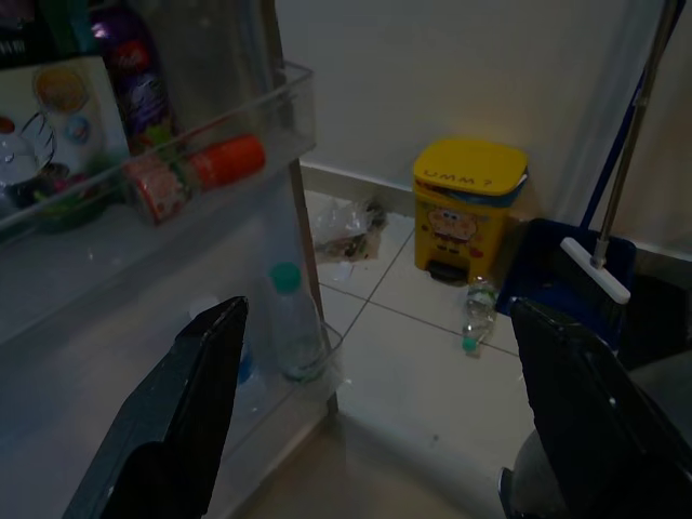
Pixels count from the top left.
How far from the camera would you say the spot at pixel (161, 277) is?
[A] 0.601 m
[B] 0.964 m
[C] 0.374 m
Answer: C
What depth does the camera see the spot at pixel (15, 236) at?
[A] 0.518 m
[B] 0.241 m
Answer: B
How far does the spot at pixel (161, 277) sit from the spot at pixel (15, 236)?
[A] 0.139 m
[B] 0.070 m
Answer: A
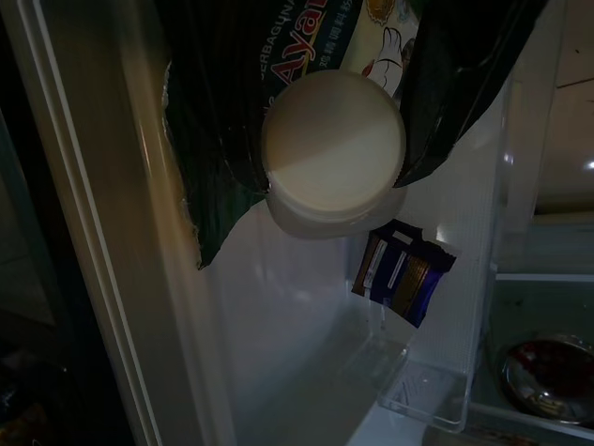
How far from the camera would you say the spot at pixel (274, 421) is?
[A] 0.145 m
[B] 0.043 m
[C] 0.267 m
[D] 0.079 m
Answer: C
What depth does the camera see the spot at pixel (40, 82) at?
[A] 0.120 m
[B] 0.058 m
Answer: A
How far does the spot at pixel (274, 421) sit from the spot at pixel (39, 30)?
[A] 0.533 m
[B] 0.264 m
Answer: B
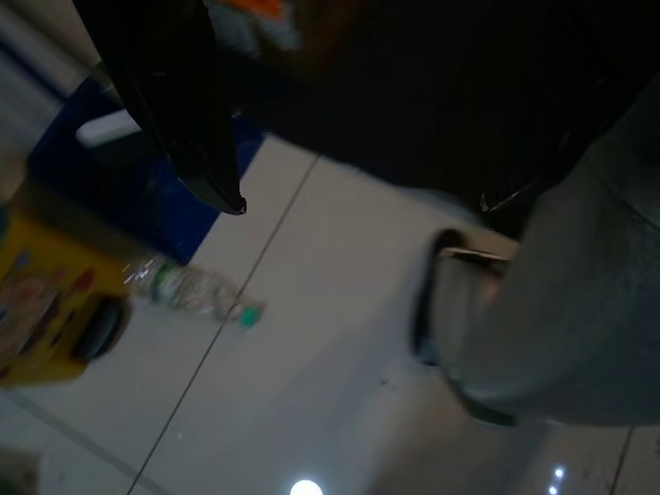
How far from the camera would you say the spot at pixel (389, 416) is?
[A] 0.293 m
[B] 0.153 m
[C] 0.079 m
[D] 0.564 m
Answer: D
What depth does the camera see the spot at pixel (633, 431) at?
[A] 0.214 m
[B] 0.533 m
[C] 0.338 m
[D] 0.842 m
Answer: B
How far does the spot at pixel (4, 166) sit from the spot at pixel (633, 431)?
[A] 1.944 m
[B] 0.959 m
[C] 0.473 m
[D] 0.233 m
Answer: B
